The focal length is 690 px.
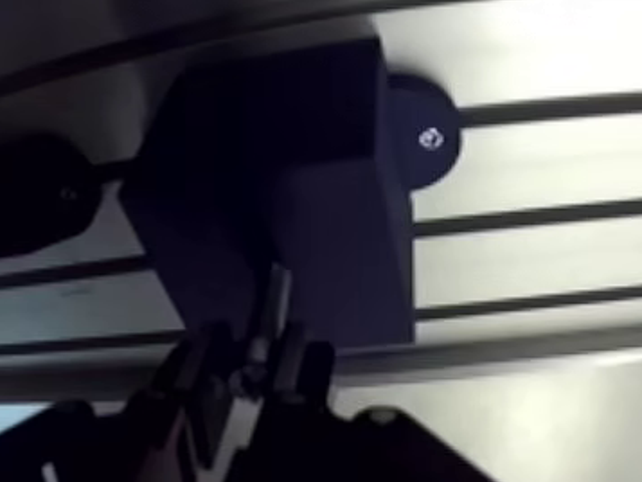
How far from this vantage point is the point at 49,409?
0.422 ft

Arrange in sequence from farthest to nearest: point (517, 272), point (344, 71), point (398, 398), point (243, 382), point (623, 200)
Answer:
1. point (398, 398)
2. point (517, 272)
3. point (623, 200)
4. point (344, 71)
5. point (243, 382)

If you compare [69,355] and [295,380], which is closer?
[295,380]

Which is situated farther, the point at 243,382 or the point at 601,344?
the point at 601,344

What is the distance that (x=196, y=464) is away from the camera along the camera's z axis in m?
0.143

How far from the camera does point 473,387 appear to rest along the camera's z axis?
0.329 meters

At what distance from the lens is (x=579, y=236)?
27.3cm

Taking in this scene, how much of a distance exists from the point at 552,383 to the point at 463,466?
0.231 metres

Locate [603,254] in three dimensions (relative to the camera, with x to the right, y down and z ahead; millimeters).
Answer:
(120, 5, 278)

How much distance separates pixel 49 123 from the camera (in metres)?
0.263

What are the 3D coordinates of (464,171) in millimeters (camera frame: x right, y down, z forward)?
(55, -27, 259)

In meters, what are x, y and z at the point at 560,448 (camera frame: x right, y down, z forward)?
(0.134, 0.117, 0.359)

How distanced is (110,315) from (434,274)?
161 mm

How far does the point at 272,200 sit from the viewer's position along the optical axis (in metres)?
0.189

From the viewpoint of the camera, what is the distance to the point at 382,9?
0.222 metres

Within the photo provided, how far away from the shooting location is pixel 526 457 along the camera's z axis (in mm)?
368

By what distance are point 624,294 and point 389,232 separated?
0.162 m

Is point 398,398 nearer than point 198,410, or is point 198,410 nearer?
point 198,410

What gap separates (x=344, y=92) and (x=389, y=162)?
25 millimetres

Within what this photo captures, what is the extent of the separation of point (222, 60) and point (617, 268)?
0.186 metres

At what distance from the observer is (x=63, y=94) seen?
10.00 inches

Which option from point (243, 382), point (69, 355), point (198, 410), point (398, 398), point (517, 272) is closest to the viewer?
point (198, 410)

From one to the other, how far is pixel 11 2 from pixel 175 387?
170mm
